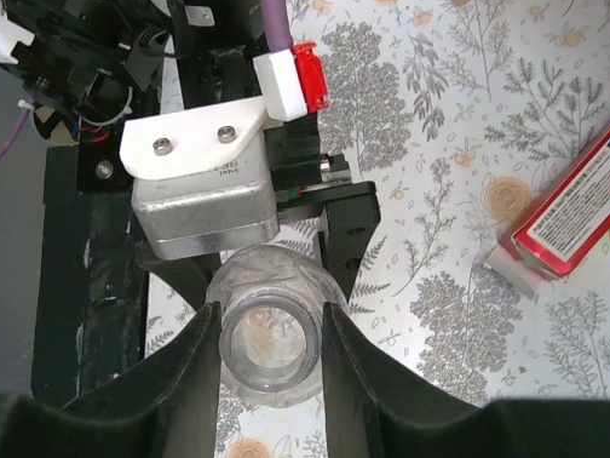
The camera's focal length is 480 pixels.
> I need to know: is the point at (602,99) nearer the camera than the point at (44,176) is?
yes
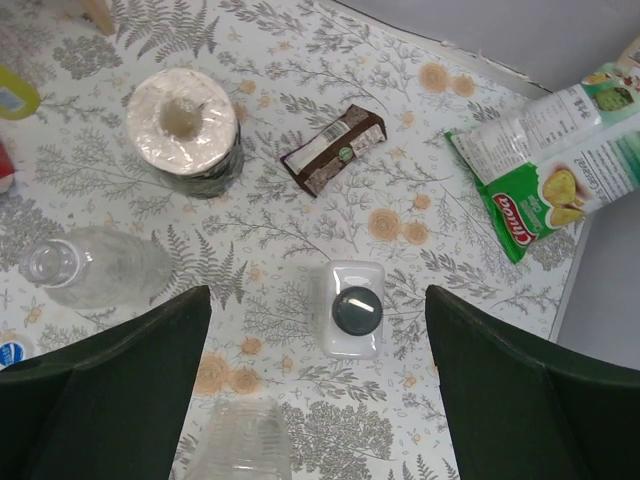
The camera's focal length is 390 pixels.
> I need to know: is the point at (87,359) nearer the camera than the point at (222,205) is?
yes
